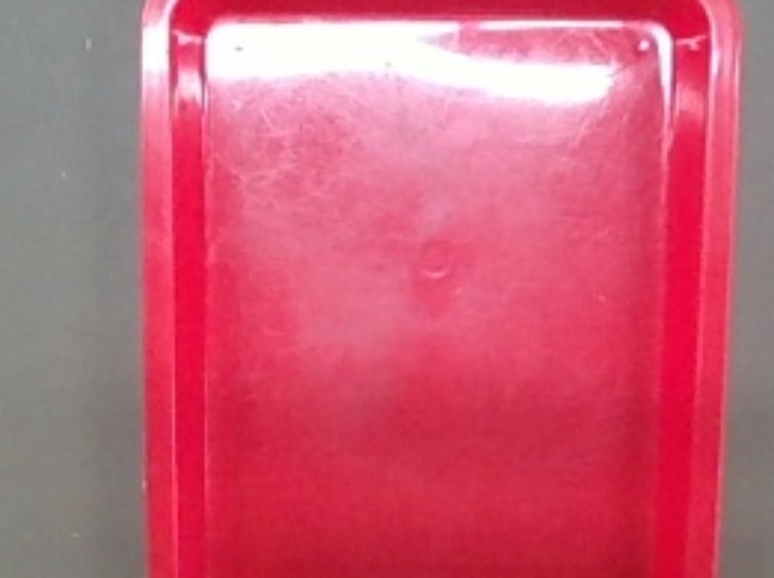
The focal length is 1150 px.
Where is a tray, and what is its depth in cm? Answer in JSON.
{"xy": [440, 173], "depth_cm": 53.8}
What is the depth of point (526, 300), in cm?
54.5
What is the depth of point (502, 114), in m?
0.534
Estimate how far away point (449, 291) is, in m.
0.545
